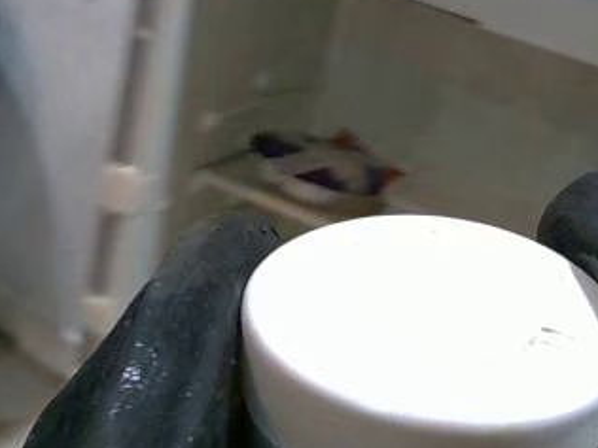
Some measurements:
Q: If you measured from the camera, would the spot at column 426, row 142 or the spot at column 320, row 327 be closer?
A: spot at column 320, row 327
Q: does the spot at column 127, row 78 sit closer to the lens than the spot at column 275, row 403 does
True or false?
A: False
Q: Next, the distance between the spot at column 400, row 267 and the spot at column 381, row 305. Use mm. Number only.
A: 7
